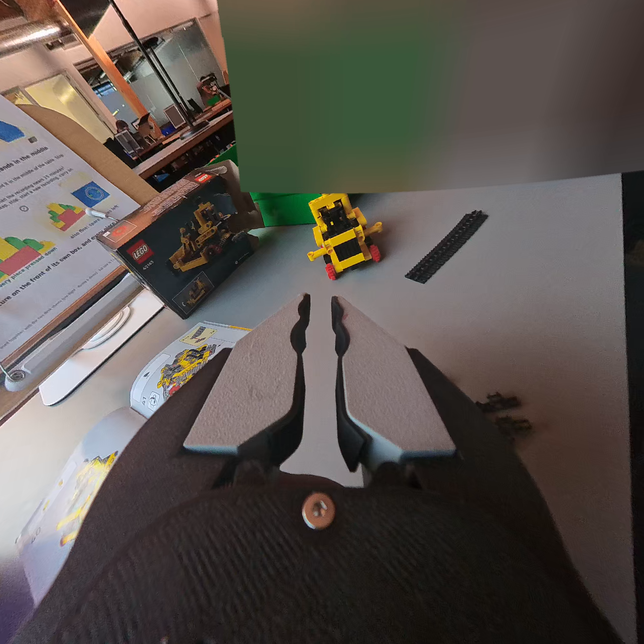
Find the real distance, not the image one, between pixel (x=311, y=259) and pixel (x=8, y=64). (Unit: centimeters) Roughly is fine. 824 cm.
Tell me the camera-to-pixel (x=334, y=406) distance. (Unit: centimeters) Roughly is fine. 19 cm.
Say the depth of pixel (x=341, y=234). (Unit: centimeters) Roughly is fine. 26 cm.
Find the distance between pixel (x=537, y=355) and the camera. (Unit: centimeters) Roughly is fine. 16 cm.
